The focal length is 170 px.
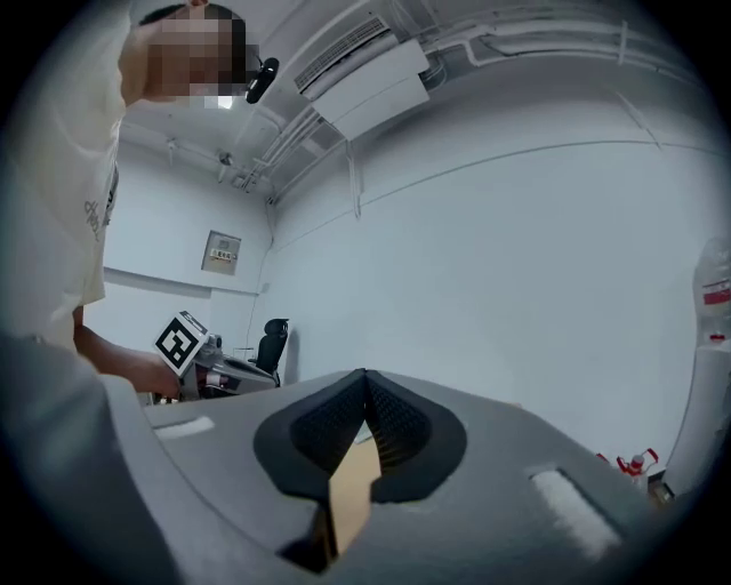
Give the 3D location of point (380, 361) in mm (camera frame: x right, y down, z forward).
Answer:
(92, 461, 1049)

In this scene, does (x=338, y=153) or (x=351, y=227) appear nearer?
(x=351, y=227)

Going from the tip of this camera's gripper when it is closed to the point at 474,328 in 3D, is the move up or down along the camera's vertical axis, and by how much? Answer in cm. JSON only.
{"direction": "down", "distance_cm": 14.1}

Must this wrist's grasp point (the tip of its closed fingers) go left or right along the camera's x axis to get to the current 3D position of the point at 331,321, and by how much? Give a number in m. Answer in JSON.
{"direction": "left", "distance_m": 0.273}

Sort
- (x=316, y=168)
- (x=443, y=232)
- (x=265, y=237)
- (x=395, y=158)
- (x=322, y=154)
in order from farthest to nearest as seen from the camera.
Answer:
(x=265, y=237)
(x=316, y=168)
(x=322, y=154)
(x=395, y=158)
(x=443, y=232)

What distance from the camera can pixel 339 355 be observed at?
1.264 meters

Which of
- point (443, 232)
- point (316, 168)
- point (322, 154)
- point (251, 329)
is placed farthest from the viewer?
point (251, 329)

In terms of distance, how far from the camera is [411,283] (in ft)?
3.302

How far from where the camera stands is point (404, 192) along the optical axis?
3.677ft

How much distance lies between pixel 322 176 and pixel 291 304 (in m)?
1.529

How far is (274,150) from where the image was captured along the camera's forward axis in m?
1.553

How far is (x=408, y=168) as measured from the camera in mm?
1146

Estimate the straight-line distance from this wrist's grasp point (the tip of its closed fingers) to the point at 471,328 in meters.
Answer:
0.860

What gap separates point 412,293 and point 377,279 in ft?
0.894

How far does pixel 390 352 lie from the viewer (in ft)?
3.351

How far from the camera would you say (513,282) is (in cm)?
67.8

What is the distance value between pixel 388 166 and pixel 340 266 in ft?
3.114

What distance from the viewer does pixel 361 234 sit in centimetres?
130.5

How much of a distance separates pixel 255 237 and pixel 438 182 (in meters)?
2.422

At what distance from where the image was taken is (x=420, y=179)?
105.7 centimetres

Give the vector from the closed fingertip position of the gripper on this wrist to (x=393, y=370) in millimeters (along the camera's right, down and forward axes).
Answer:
(171, 441, 876)

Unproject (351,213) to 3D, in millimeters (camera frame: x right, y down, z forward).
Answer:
(-131, -656, 1415)

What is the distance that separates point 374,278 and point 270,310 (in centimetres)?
162.3

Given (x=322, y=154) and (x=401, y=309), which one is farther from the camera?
(x=322, y=154)

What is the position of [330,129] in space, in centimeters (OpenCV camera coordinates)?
(-42.2, -188.6, 159.3)

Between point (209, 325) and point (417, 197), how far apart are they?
2616mm

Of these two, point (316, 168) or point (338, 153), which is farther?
point (316, 168)
